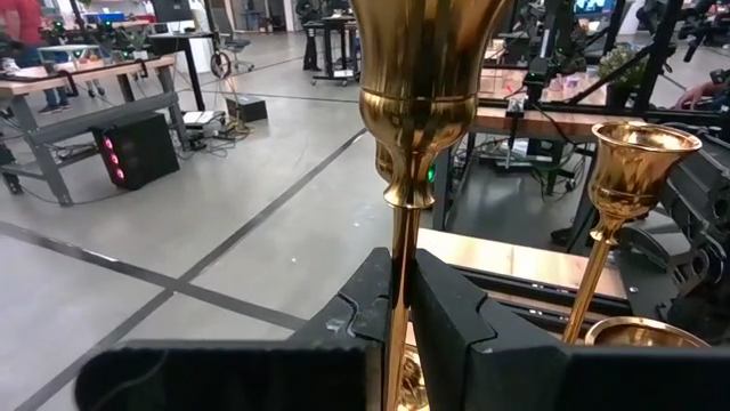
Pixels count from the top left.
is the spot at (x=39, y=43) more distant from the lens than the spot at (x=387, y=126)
Yes
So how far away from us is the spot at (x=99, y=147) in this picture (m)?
2.64 m
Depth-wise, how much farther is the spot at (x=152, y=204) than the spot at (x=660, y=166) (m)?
2.49 m
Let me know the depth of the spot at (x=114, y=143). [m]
2.58 m
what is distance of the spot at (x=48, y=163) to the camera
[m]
2.49 m
